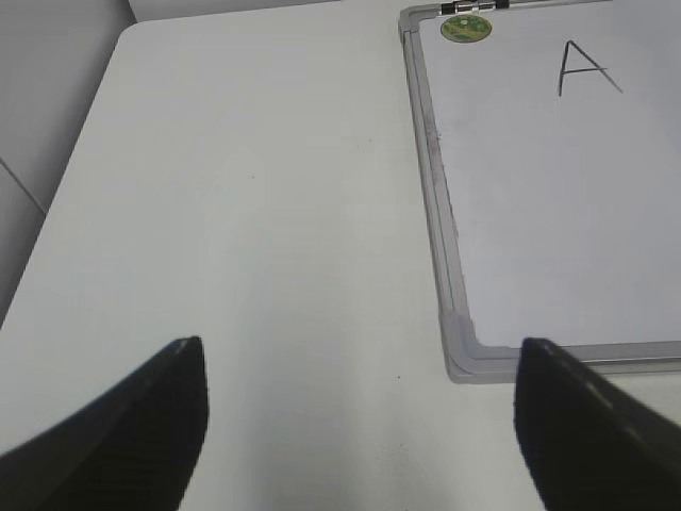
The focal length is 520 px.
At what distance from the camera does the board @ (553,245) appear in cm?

40.1 centimeters

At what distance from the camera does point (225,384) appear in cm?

36.2 centimeters

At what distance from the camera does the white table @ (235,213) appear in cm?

45.8 centimeters

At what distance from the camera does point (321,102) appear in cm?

53.9 centimeters

